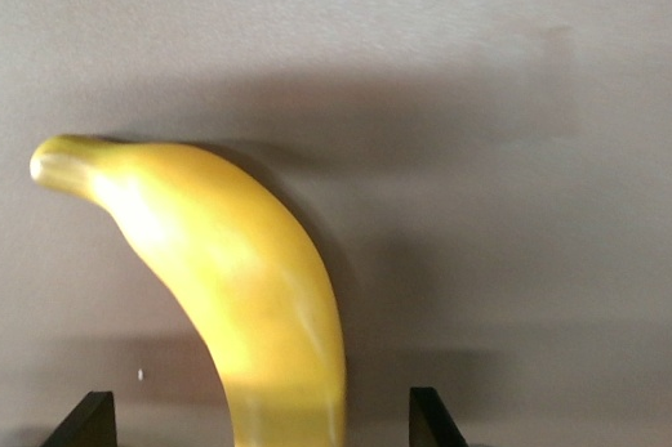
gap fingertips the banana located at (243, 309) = 5.3 centimetres.
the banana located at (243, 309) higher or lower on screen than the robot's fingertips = Higher.
